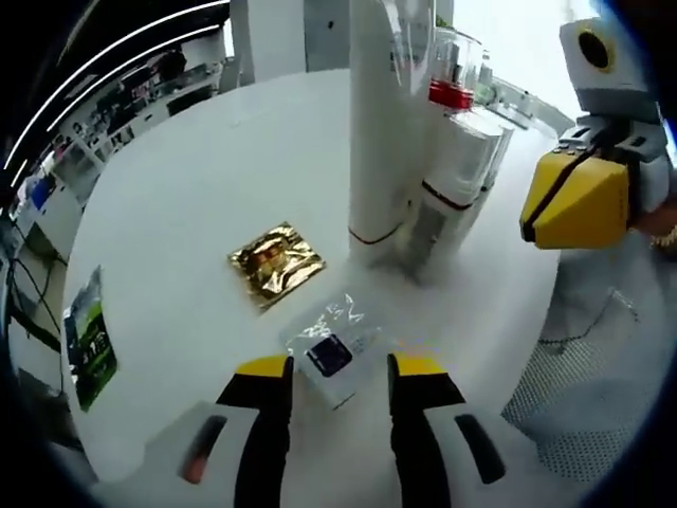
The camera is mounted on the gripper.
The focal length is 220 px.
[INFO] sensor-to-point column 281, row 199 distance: 22.3 cm
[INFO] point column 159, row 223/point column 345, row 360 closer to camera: Point column 345, row 360
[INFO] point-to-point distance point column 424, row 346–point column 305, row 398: 8.6 cm
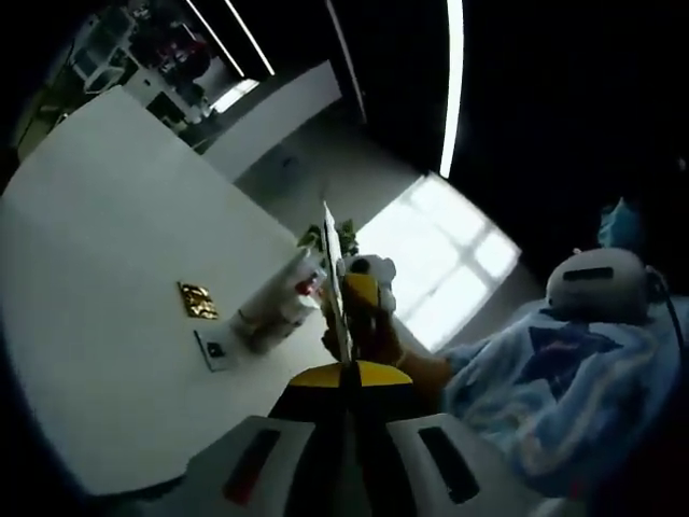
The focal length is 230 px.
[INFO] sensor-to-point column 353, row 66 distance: 220.3 cm
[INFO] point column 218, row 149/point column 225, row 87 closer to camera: Point column 218, row 149
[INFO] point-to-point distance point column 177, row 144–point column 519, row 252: 339.7 cm
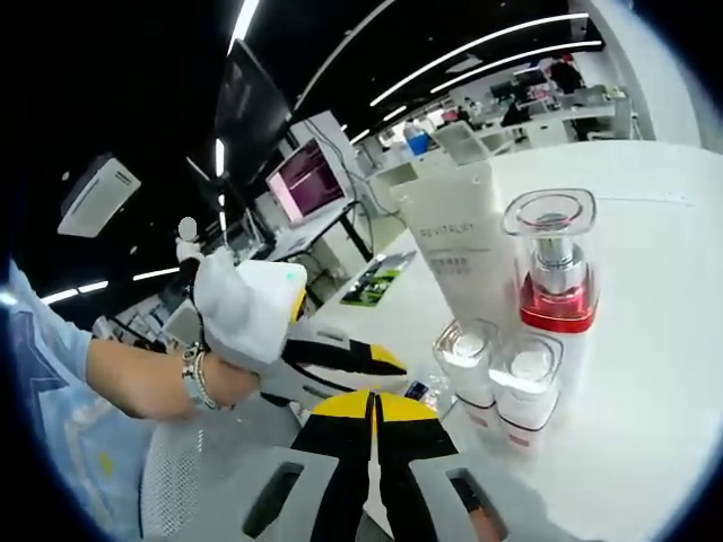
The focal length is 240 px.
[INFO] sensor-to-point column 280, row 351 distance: 14.4 cm
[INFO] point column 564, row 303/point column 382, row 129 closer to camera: Point column 564, row 303
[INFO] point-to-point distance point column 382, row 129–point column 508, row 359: 541.8 cm
